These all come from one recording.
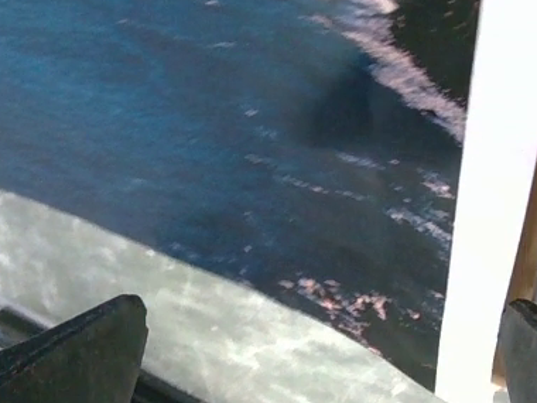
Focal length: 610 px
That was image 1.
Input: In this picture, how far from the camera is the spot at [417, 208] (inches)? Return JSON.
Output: {"answer_in": 6.1}
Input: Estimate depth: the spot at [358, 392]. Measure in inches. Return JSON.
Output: {"answer_in": 9.5}
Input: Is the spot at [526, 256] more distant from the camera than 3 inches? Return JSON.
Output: {"answer": true}
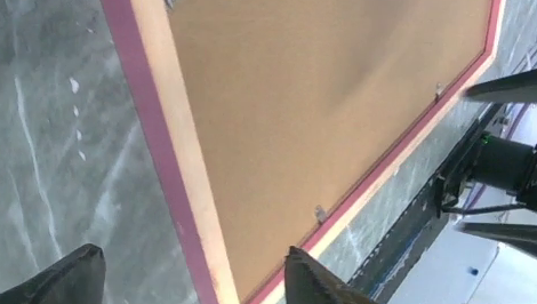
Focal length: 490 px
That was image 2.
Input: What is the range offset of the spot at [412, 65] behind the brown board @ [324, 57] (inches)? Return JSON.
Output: {"answer_in": 4.3}
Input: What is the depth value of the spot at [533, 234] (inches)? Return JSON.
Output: {"answer_in": 10.6}
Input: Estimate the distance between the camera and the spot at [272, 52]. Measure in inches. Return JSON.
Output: {"answer_in": 10.8}
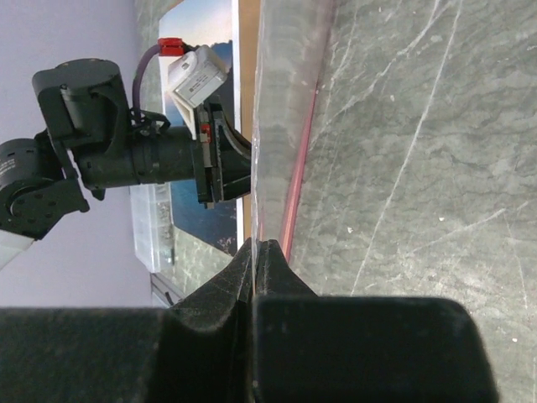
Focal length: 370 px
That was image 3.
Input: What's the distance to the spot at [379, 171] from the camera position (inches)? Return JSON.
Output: {"answer_in": 12.7}
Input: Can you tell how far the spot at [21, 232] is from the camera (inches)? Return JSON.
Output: {"answer_in": 13.1}
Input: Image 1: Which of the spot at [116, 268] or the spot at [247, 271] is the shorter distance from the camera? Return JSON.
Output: {"answer": "spot at [247, 271]"}
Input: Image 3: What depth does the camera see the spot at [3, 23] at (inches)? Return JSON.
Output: {"answer_in": 27.1}
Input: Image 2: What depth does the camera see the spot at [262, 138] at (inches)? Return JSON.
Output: {"answer_in": 11.4}
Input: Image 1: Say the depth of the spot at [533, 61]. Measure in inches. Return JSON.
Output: {"answer_in": 4.5}
